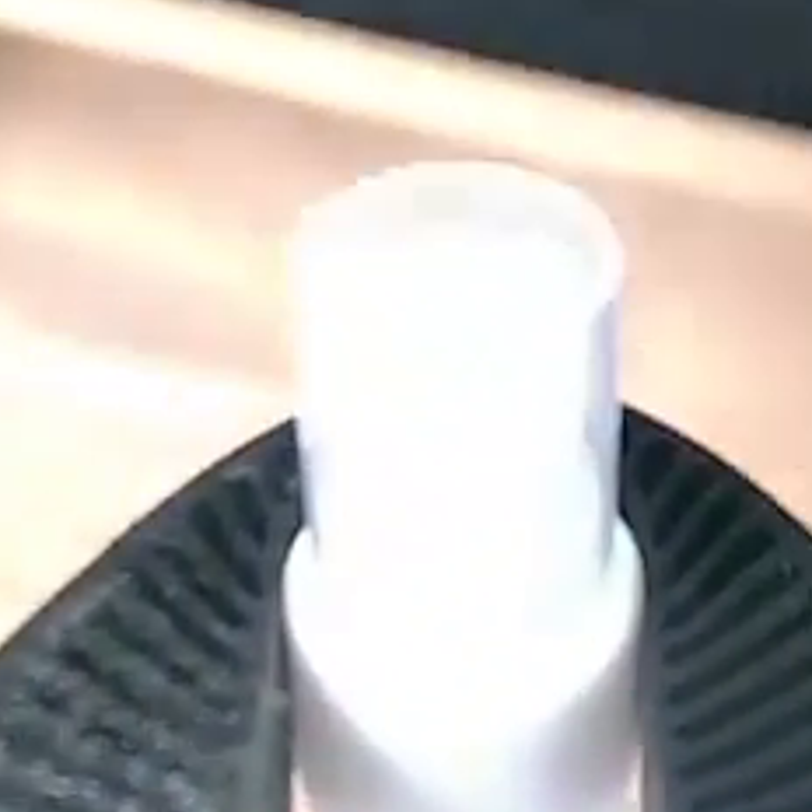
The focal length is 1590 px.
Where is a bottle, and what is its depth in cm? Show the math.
Pixel: (460, 572)
Endpoints: (288, 623), (638, 623)
Apparent span = 638 - 288 = 350 px
Real span: about 2.4 cm
Distance = focal length * real span / apparent span = 1590 * 2.4 / 350 = 10.9 cm
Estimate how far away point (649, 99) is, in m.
0.198
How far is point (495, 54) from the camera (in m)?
0.200
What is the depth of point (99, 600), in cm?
10.4
